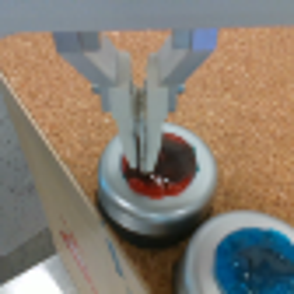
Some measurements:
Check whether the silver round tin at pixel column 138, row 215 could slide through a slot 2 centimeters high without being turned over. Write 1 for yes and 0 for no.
0

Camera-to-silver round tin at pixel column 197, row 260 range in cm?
16.7

